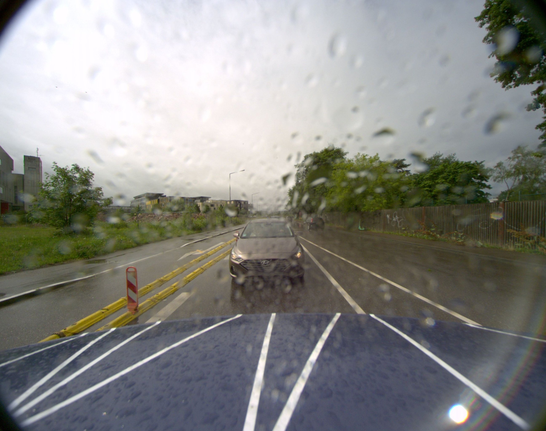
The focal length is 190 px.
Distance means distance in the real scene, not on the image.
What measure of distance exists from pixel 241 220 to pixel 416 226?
105 feet

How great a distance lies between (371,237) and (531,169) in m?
67.7

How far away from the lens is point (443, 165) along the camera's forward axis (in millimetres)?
51907

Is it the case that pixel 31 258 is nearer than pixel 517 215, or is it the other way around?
pixel 31 258

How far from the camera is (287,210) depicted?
74.0 metres

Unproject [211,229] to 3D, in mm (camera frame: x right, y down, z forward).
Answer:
(-7303, 1397, 22426)

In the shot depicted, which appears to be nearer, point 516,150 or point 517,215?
point 517,215

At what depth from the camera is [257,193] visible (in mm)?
58944

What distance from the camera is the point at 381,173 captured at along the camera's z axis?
2138 cm

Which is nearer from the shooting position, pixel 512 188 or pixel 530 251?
pixel 530 251

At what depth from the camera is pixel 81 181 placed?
542 inches

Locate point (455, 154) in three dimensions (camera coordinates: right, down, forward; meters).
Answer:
(49.54, -17.28, 52.37)

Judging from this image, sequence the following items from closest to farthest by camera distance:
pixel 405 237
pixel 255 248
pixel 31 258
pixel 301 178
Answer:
1. pixel 255 248
2. pixel 31 258
3. pixel 405 237
4. pixel 301 178

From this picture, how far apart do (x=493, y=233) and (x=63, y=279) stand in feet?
53.8

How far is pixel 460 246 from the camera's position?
924 centimetres

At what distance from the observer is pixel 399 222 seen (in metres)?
14.8

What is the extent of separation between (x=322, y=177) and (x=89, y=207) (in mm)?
24449

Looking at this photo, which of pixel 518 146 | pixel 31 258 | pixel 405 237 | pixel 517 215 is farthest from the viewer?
pixel 518 146

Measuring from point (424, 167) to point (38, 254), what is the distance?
2966 inches

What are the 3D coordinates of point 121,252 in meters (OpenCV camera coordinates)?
(-7.17, 1.61, 8.98)

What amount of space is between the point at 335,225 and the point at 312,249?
739 inches

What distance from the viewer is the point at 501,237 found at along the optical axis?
8.52 m

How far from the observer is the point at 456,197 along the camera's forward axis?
48.2 metres
